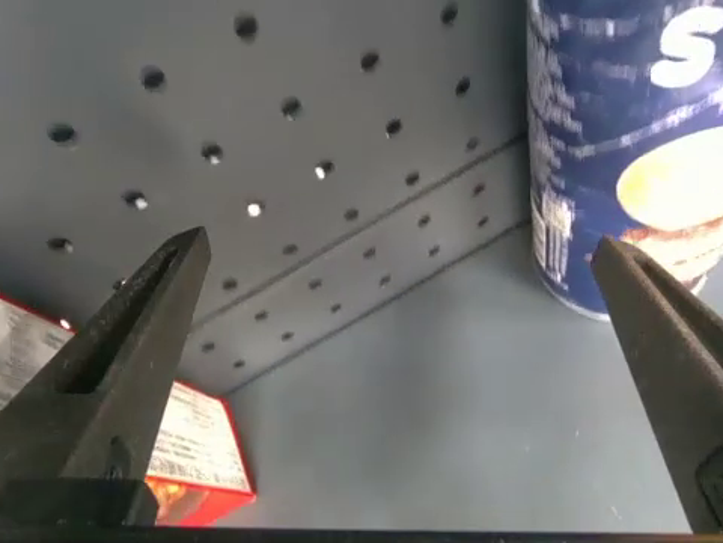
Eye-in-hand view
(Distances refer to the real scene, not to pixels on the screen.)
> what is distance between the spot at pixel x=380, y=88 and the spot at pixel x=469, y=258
Straight line: 0.106 meters.
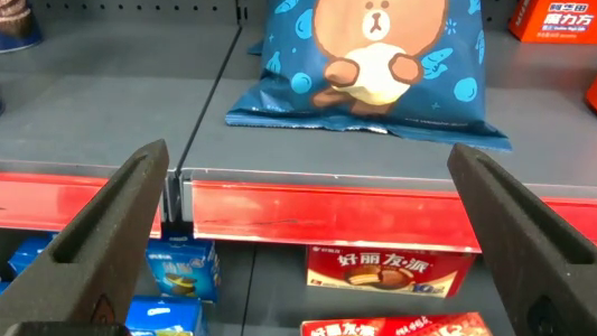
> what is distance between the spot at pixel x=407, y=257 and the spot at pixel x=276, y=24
Straight line: 0.436 meters.
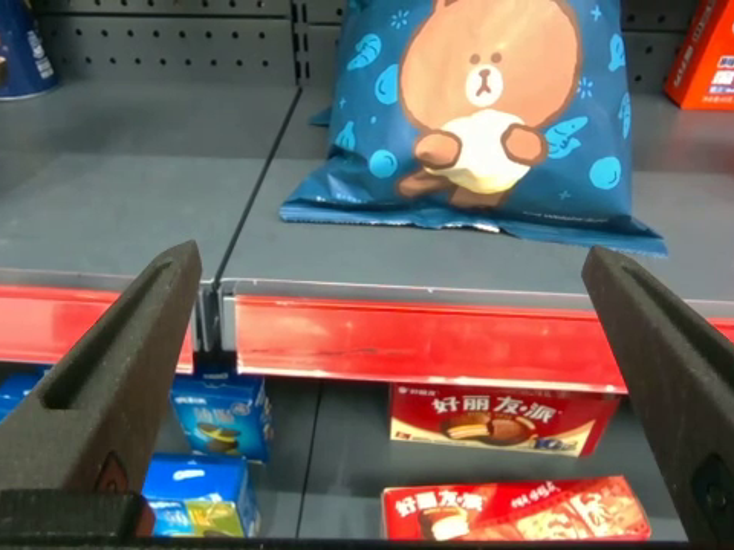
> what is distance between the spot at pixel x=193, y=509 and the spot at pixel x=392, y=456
Straight line: 0.260 meters.
